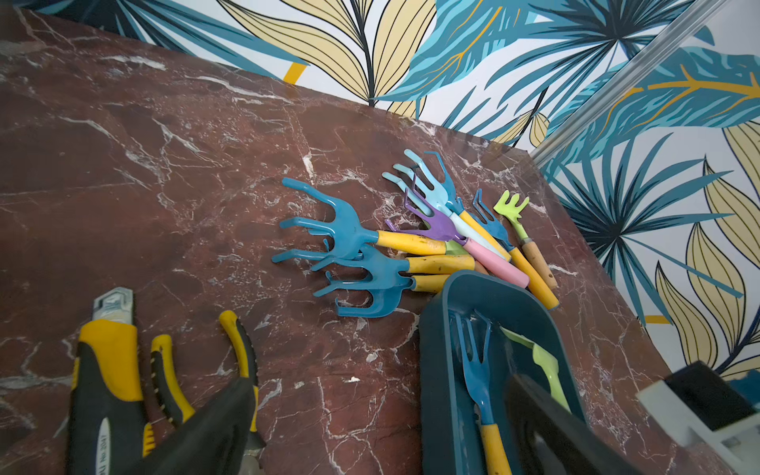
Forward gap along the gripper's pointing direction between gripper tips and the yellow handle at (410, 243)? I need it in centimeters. 23.4 centimeters
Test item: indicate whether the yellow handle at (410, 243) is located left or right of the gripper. right
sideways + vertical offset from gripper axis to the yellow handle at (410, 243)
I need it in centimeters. right by 3.9 centimeters, down by 7.0 centimeters
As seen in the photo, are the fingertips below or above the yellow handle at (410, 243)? below
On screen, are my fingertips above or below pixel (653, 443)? above
